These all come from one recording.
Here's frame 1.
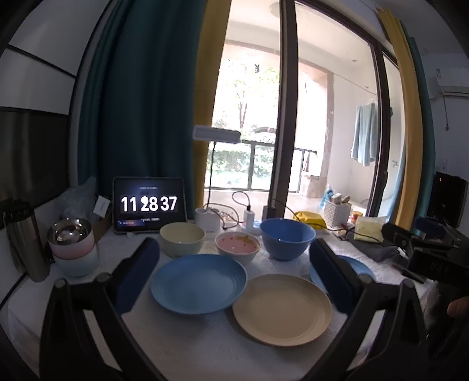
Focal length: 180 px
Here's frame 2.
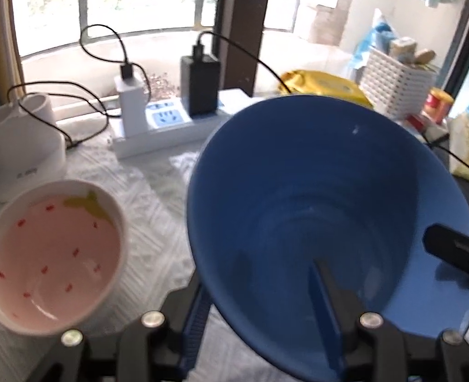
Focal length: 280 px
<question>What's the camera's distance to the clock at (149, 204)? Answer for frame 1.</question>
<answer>52.8 centimeters</answer>
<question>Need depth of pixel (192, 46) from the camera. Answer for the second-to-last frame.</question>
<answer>42.7 centimeters</answer>
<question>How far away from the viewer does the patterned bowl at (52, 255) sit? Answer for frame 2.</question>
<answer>18.9 centimeters</answer>
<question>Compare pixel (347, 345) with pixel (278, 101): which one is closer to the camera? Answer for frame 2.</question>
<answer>pixel (347, 345)</answer>
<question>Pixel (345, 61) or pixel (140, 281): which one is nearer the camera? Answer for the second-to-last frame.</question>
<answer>pixel (140, 281)</answer>
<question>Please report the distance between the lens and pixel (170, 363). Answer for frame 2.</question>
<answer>6.8 centimeters</answer>
